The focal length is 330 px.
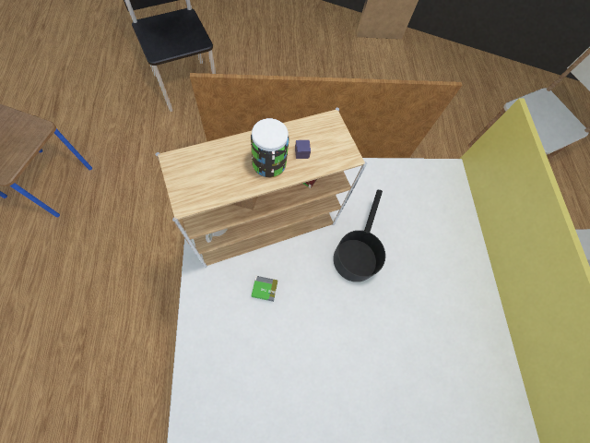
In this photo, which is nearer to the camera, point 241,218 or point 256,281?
point 241,218

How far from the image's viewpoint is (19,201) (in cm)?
215.5

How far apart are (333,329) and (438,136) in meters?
2.129

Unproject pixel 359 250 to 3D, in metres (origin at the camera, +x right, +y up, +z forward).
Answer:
(0.246, -0.110, 1.245)

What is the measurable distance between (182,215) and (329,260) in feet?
2.023

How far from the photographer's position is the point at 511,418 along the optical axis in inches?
42.28

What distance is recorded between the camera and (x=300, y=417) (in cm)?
102.3

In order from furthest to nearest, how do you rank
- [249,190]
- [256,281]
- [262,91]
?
[262,91] > [256,281] > [249,190]

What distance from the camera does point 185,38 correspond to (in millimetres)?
2206

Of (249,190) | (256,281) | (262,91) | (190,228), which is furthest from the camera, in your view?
(262,91)

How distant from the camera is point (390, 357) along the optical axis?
1.113m

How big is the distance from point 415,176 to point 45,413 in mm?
2212

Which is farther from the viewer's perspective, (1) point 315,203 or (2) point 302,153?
(1) point 315,203

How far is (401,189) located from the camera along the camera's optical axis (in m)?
1.367

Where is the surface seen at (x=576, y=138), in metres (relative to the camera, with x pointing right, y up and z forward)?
(1.858, 0.544, 2.168)

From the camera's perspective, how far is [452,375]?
3.638ft

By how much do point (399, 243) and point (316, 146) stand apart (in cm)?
59.6

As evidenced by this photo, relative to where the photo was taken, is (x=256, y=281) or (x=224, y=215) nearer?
(x=224, y=215)

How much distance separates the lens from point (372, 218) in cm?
119.0

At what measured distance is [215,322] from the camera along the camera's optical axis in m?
1.107

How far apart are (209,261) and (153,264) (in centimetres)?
108.3

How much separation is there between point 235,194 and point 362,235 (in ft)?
1.896

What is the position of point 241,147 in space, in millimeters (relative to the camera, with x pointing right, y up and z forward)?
(-142, 195, 862)
